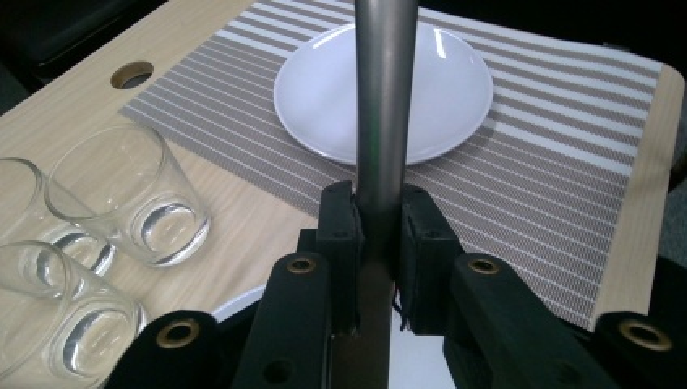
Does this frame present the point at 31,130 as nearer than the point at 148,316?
No

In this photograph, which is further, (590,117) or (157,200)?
(590,117)

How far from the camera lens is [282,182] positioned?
29.9cm

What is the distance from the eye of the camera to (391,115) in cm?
8.3

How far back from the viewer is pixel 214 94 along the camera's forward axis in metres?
0.37

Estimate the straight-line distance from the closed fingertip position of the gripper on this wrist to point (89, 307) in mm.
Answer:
174

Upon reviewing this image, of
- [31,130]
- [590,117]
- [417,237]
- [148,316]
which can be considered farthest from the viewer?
[31,130]

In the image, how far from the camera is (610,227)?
0.823ft

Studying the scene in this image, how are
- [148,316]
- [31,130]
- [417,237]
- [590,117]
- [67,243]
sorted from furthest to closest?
[31,130] → [590,117] → [67,243] → [148,316] → [417,237]

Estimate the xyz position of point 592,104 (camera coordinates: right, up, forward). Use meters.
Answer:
(0.225, 0.081, 0.315)

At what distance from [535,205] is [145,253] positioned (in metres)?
0.28

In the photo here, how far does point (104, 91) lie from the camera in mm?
391

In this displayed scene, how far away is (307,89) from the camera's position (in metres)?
0.35

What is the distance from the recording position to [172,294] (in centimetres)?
25.3

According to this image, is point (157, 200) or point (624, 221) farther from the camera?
point (624, 221)

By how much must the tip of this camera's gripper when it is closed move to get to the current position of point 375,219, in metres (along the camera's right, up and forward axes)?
(-0.001, 0.001, -0.019)

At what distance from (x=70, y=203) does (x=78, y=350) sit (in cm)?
9.1

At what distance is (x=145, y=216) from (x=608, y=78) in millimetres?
408

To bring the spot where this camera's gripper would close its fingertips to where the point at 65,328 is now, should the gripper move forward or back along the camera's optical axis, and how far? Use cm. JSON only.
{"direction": "forward", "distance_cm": 5.8}

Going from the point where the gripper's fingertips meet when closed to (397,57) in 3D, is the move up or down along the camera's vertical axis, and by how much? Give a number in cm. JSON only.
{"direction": "up", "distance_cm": 3.7}

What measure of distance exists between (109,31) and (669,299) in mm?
1222

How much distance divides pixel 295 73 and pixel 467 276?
0.32 m

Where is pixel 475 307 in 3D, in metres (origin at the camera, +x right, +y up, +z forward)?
(0.024, -0.020, 0.064)

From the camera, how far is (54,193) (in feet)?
0.69

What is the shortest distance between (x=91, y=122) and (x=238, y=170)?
0.19 meters

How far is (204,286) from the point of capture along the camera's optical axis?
255mm

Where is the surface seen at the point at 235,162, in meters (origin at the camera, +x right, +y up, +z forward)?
(-0.096, 0.028, 0.315)
